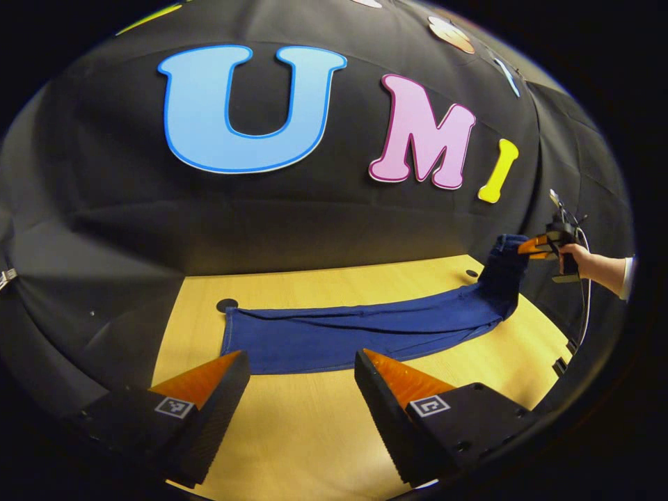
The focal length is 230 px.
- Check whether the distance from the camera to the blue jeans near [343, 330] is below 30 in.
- Yes.
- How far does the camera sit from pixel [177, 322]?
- 14.4 in.
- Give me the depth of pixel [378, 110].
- 13.6 in.
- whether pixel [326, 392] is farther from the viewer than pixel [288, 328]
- No.
